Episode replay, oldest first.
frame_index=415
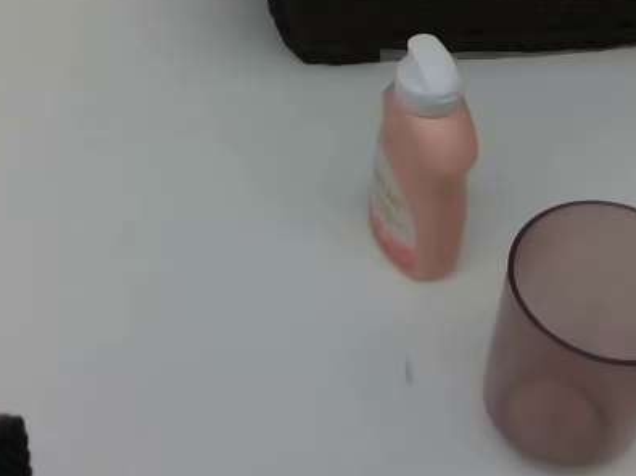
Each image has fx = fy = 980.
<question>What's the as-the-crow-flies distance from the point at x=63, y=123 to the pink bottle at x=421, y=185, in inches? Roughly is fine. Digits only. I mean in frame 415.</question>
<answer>8</answer>
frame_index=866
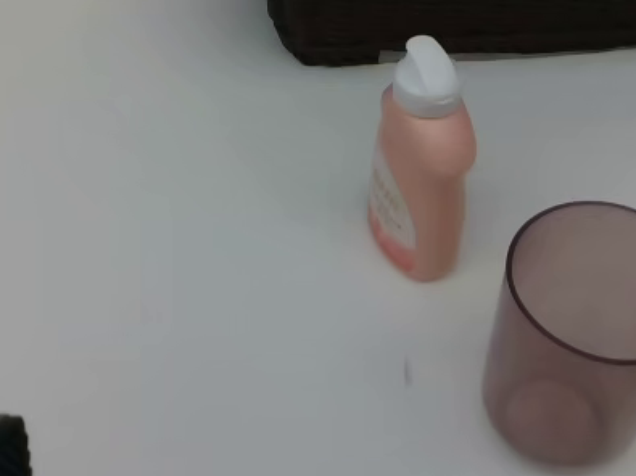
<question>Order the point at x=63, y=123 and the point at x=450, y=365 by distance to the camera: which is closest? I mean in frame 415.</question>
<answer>point at x=450, y=365</answer>
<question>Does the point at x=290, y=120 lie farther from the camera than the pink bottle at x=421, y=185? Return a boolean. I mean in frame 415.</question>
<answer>true</answer>
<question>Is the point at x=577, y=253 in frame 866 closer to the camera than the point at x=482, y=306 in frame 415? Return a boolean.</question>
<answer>true</answer>
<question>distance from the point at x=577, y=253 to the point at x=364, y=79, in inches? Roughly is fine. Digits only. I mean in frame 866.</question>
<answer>8</answer>
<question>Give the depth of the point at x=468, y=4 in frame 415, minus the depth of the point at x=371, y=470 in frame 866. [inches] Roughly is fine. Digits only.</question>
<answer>4</answer>
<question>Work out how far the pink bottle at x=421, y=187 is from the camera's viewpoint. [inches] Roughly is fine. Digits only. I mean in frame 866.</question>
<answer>17</answer>
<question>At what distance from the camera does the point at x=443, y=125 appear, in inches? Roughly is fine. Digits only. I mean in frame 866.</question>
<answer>16</answer>
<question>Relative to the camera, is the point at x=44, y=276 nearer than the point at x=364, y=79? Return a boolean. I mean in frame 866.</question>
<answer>true</answer>
